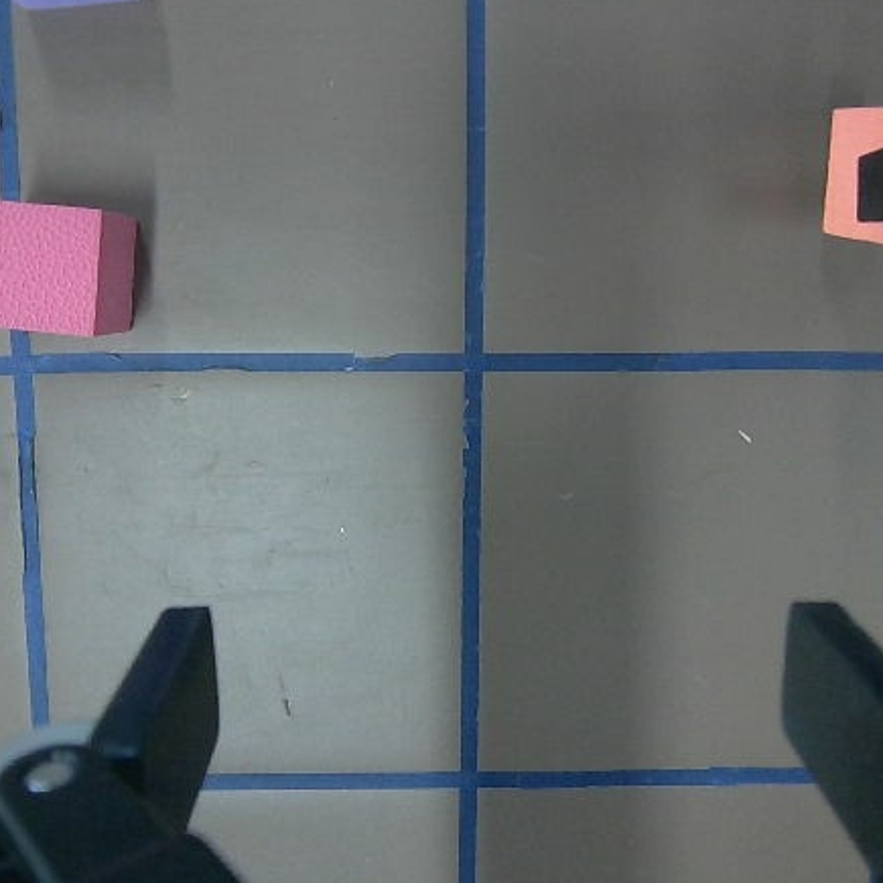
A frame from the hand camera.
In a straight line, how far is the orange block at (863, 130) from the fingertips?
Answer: 33.2 cm.
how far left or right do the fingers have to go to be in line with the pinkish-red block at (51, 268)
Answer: Left: 19.4 cm.
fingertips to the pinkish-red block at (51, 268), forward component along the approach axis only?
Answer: 29.0 cm.
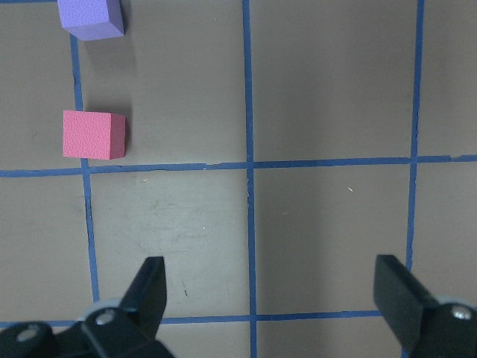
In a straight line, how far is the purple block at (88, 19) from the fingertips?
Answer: 40.1 cm.
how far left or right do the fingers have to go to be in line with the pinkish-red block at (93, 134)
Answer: Left: 21.0 cm.
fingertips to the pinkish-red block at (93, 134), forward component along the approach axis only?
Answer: 29.2 cm.
